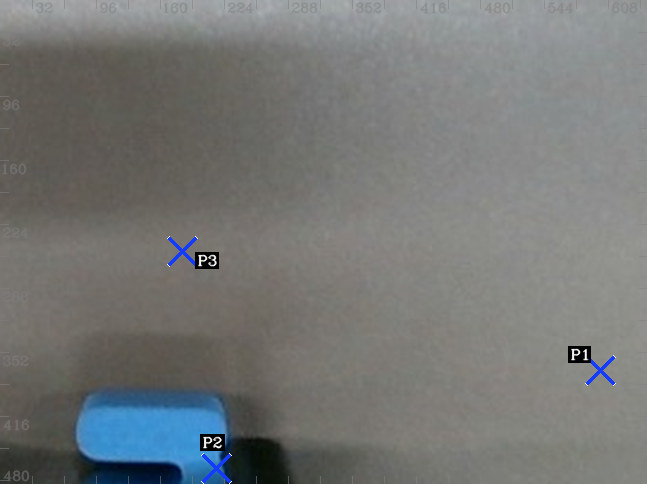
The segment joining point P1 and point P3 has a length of 0.070 meters.
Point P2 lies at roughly 0.144 meters from the camera.
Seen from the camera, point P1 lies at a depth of 0.161 meters.
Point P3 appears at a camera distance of 0.145 meters.
